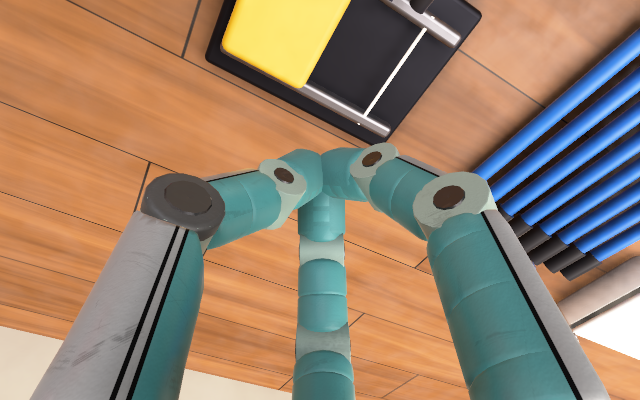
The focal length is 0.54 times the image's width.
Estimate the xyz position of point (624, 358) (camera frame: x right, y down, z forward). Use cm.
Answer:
(54.3, 28.3, 63.7)

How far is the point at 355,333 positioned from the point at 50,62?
0.520 meters

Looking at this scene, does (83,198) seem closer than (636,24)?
No

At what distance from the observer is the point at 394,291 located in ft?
1.673

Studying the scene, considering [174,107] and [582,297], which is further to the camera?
[582,297]

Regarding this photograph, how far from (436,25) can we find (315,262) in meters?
0.224

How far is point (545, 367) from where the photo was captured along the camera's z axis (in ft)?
0.163

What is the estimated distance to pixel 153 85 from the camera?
1.043ft

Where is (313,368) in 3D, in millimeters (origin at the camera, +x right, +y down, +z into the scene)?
(-2, 51, 108)

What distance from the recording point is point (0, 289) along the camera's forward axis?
50.4 centimetres

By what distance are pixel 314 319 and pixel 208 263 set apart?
1.257 ft

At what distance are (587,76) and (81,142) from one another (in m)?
0.467

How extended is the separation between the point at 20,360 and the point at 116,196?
105.4cm

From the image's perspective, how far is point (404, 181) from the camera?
94 mm

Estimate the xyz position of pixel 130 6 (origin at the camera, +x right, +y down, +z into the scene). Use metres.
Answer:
(-0.147, -0.151, 0.278)

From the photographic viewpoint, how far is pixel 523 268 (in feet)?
0.205

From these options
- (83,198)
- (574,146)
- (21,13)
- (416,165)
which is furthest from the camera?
(83,198)

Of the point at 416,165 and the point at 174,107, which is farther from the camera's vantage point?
the point at 174,107

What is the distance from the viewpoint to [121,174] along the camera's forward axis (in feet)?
1.244

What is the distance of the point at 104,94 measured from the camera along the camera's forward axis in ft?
1.060

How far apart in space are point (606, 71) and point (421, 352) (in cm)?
49.8

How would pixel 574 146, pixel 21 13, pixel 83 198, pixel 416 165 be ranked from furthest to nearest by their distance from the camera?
pixel 83 198 → pixel 574 146 → pixel 21 13 → pixel 416 165

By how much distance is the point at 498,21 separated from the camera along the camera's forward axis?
0.937 feet
